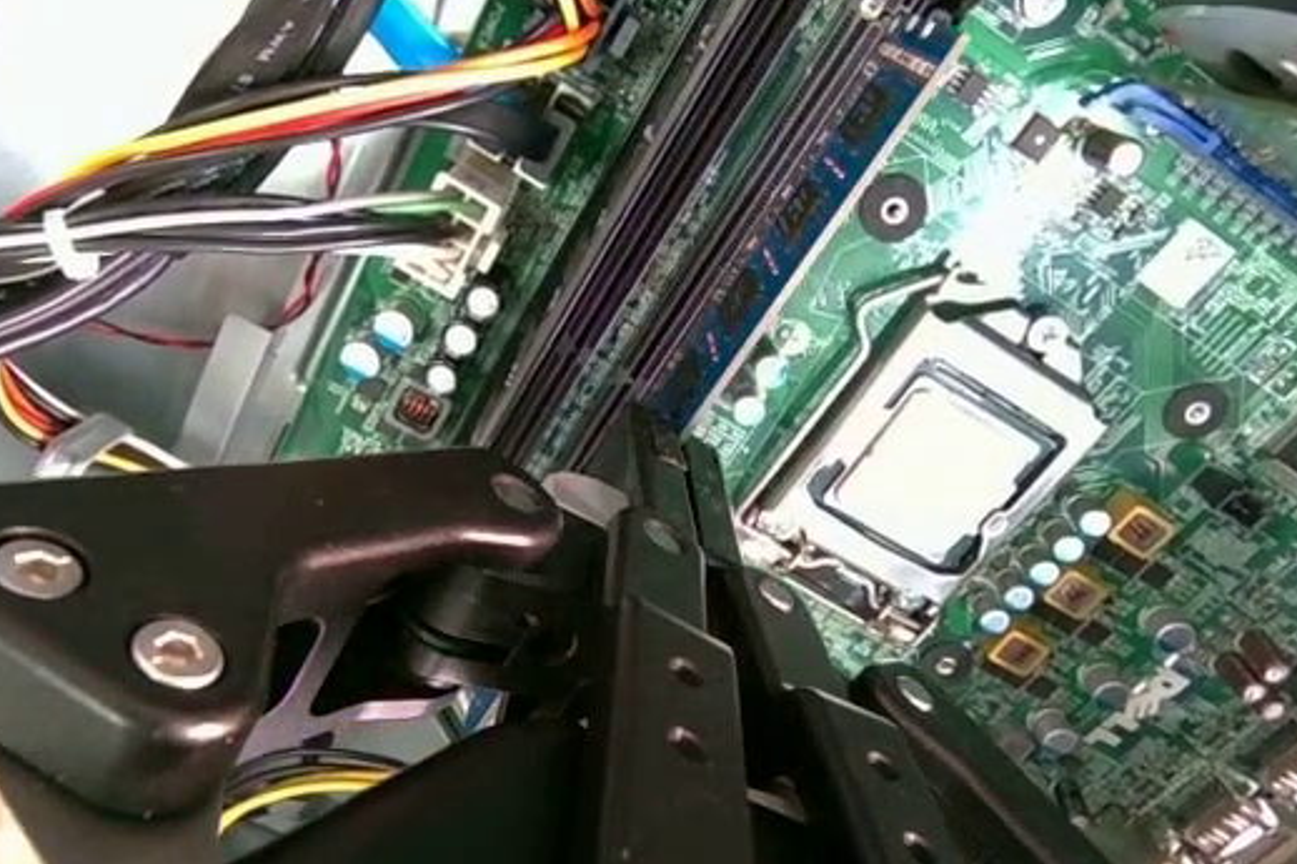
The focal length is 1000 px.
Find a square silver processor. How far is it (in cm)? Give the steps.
Position in the image: (947, 439)
Edges: (811, 584), (1047, 318)
Apparent size = sqrt((1047 - 811)**2 + (584 - 318)**2) = 356 px
Real size ~ 7.1 cm
Distance from the camera = focal length * real size / apparent size = 1000 * 7.1 / 356 = 19.9 cm
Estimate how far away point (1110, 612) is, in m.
0.22
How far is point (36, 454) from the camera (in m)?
0.20
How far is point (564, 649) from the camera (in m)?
0.11
